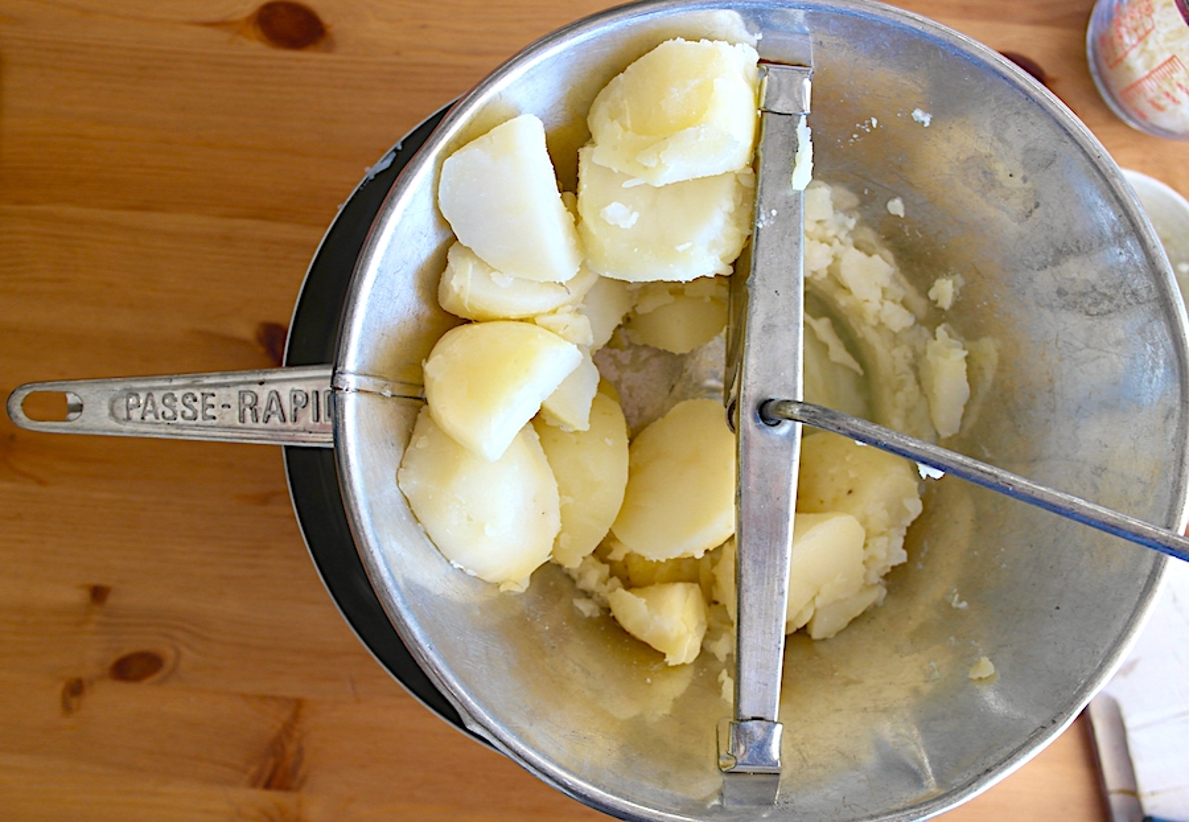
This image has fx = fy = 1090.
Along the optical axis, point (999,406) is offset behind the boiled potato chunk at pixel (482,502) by 0.048 m.
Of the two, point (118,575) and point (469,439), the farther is point (118,575).
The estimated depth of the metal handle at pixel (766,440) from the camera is 0.288 m.
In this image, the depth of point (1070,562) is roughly 0.309 m.
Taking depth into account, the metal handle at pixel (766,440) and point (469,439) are 0.078 m apart.
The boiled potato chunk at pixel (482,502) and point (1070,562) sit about 0.167 m from each other.
